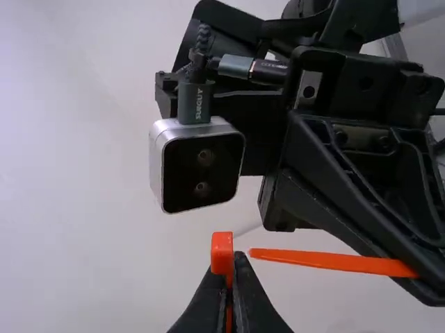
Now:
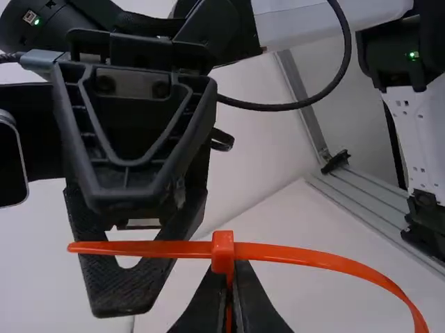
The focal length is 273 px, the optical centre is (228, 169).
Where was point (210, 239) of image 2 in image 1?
hidden
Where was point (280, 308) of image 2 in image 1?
[364, 293]
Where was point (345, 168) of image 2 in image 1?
out of view
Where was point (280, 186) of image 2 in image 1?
hidden
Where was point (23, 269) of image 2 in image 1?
[138, 225]
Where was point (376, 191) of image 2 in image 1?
out of view
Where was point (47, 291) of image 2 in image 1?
[154, 245]
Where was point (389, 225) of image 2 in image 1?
out of view
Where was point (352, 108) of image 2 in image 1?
out of view
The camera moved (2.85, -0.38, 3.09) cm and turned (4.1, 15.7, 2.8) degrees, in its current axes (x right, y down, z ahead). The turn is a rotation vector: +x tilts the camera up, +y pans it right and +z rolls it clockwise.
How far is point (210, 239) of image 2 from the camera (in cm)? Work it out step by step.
Same point in image 1: hidden, so can't triangulate
Depth by eye ≈ 94.0 cm
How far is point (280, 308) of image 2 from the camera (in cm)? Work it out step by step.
Same point in image 1: (364, 293)
Lens distortion: small
Corrected for the turn = (364, 293) rotated by (-4.1, -15.7, -2.8) degrees = (289, 300)
Parallax in x = 289 - 280 = 9 px, too small to triangulate
Depth by eye ≈ 58.7 cm
